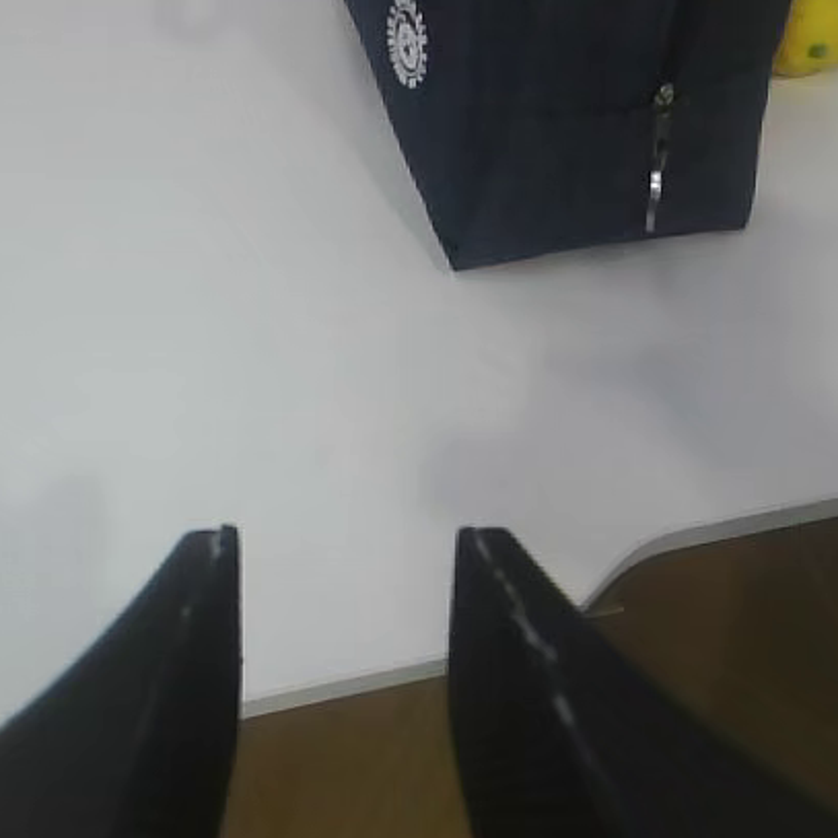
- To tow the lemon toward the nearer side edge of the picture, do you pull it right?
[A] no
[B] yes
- [B]
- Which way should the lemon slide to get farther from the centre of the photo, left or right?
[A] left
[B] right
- [B]
